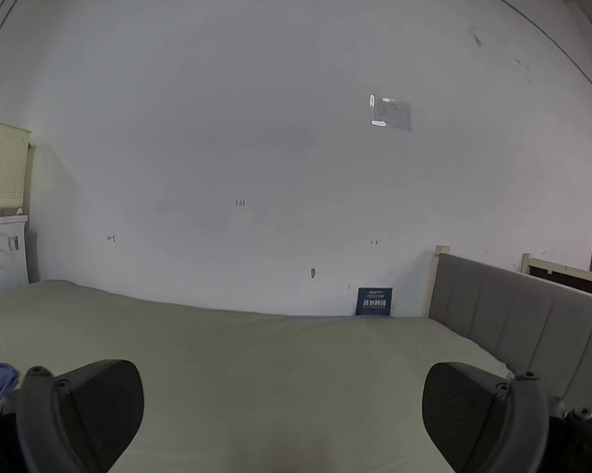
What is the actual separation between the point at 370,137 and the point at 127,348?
4.111 ft

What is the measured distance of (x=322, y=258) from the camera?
3.625 ft

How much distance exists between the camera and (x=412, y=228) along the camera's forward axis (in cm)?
113.5

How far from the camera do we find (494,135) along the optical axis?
1.138 m

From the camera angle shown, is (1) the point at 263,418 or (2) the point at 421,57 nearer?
(1) the point at 263,418

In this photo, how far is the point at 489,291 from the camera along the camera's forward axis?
70.1 centimetres

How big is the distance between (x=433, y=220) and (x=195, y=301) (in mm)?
1206

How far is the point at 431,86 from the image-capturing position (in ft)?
3.552

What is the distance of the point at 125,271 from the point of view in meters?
1.020

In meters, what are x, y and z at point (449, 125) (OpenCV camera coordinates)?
(0.824, -0.594, 1.110)

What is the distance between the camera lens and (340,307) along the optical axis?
1131mm

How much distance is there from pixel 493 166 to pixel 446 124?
401mm

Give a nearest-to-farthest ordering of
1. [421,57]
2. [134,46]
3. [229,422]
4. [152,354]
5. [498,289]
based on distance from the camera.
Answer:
1. [229,422]
2. [152,354]
3. [498,289]
4. [134,46]
5. [421,57]

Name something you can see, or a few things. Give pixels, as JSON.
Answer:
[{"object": "headboard", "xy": [552, 337]}]

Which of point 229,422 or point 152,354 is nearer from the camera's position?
point 229,422

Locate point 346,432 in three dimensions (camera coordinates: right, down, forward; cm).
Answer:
(10.5, 39.4, 40.1)

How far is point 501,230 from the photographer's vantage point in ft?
3.918

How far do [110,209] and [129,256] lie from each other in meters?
0.250
